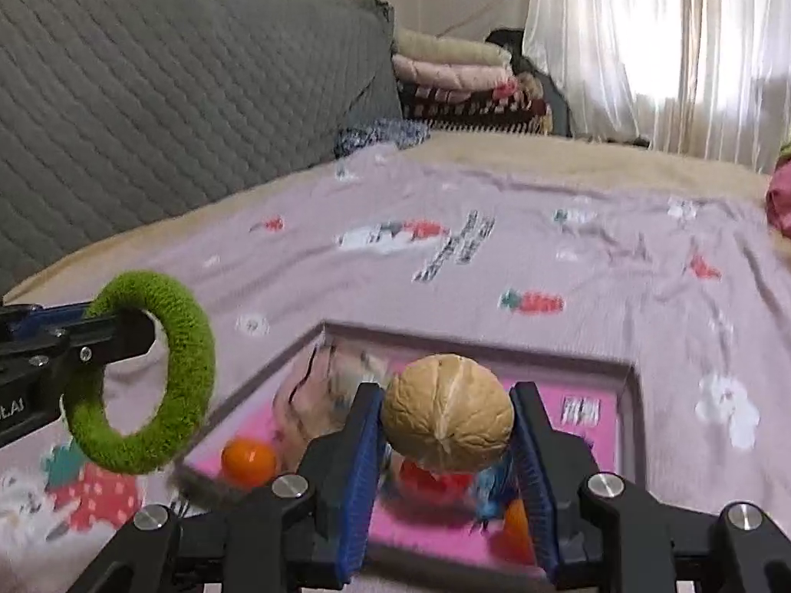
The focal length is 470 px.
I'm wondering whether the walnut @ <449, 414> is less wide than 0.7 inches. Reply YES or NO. NO
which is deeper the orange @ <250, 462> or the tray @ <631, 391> tray
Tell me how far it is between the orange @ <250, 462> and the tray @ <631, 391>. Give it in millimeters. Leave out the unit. 298
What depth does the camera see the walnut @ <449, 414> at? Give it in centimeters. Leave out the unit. 9.8
